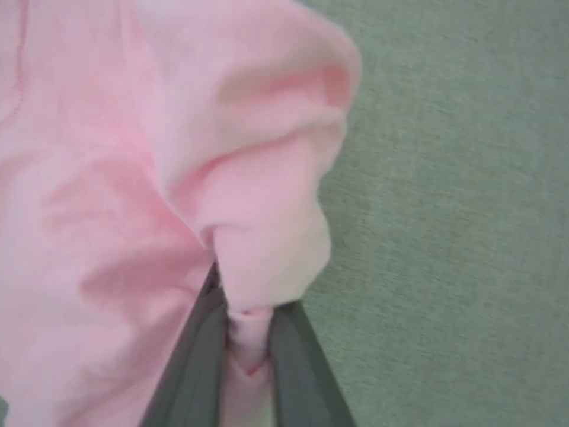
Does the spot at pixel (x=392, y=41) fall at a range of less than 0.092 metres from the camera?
Nope
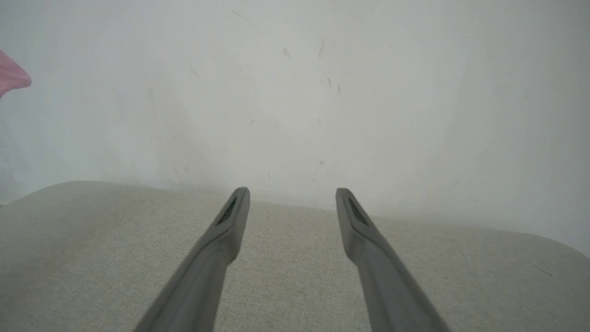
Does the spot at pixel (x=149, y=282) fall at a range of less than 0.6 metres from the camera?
Yep
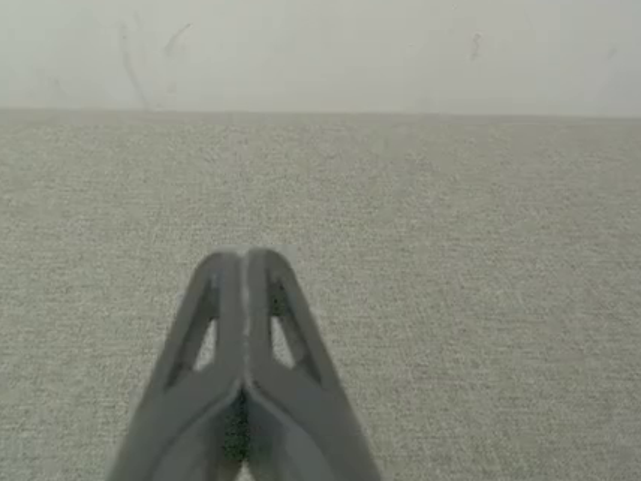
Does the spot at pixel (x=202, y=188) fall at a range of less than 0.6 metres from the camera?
Yep
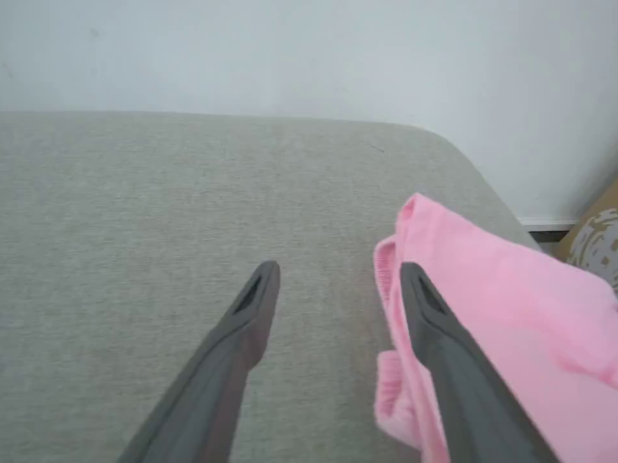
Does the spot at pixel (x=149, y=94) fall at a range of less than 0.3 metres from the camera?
Nope
